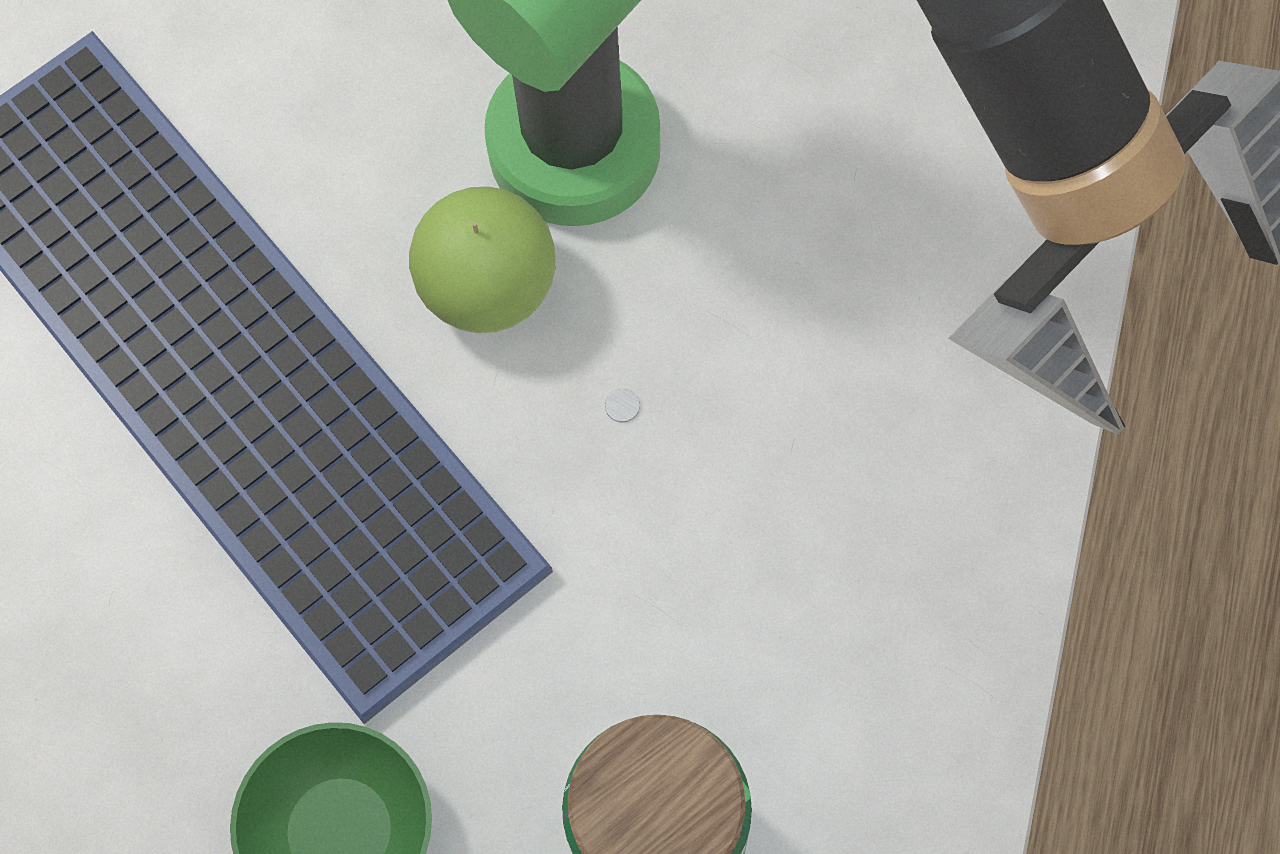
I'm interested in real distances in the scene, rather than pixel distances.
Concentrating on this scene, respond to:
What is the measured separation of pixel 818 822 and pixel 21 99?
620 mm

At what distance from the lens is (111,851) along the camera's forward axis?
108.7 centimetres

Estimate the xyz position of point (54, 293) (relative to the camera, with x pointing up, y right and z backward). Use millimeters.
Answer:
(76, -332, -1174)

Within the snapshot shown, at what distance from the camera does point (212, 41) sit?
1.246 meters

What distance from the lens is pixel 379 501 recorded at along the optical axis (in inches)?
44.48

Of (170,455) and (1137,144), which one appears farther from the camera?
(170,455)

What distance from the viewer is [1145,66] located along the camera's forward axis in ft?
4.030

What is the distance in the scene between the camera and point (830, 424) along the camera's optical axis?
1158mm

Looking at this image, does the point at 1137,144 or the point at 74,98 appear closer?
the point at 1137,144

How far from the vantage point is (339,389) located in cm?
115.5

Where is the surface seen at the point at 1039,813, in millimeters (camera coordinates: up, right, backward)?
(-352, 364, -1887)

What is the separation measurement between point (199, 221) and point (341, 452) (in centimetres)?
16.6

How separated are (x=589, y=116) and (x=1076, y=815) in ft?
3.342

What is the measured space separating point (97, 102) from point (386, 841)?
0.468 metres

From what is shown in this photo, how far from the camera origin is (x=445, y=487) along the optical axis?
113.2 cm

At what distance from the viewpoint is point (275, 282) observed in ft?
3.852
